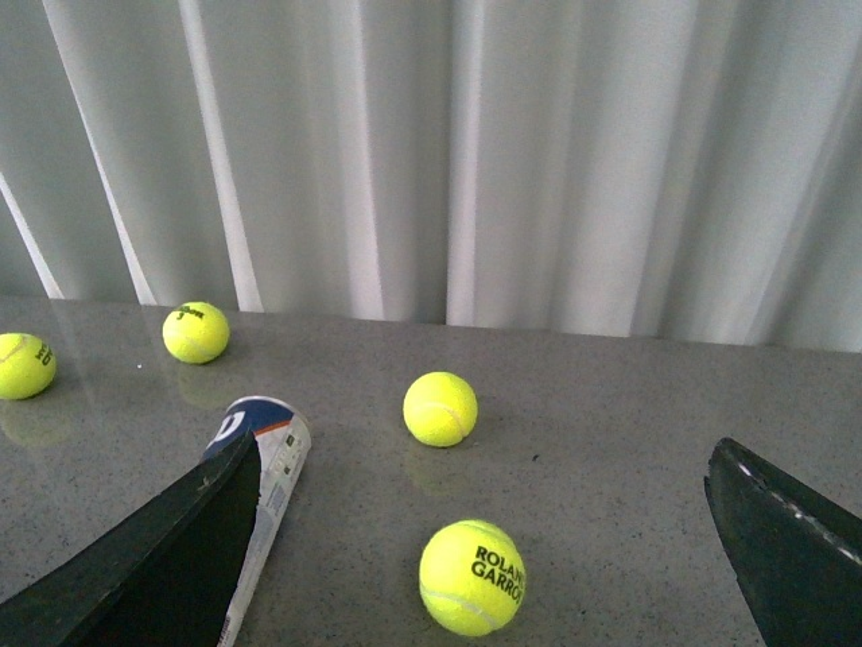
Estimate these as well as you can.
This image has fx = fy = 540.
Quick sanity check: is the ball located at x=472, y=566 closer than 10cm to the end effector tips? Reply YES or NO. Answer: NO.
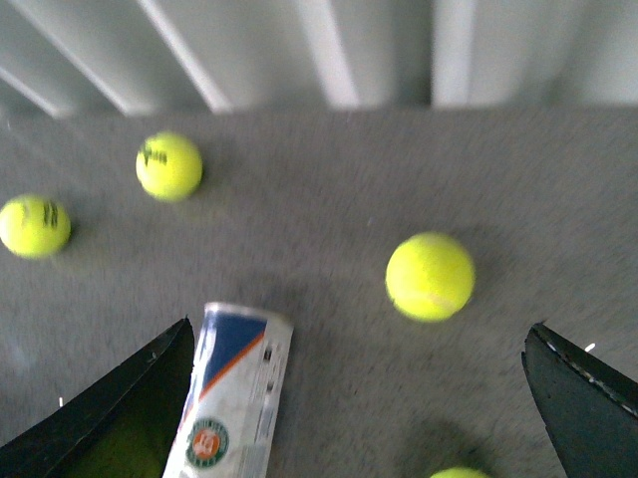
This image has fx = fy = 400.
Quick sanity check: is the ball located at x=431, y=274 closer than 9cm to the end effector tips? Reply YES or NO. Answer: NO.
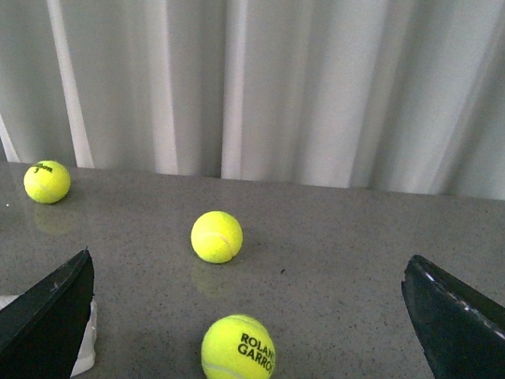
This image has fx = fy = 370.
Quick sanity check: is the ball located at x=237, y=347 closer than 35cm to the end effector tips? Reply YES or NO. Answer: YES.
